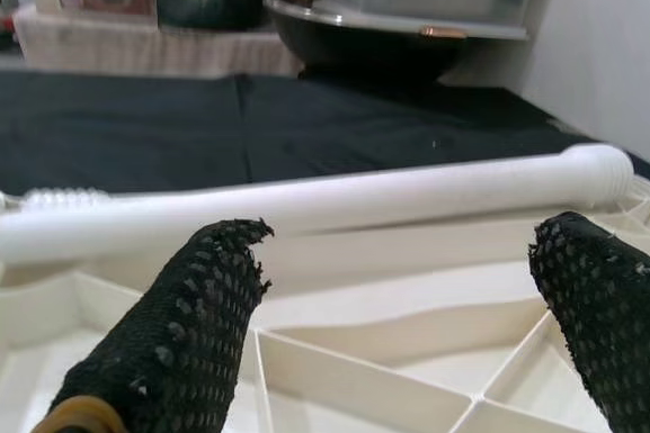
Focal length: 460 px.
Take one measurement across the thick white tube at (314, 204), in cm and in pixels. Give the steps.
Real size ≈ 3.0 cm
Opposite edges: (312, 180), (318, 229)
Size in the image = √((318 − 312)² + (229 − 180)²) = 49 px
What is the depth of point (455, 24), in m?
0.64
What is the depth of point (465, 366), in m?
0.21
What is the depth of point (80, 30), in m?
0.86
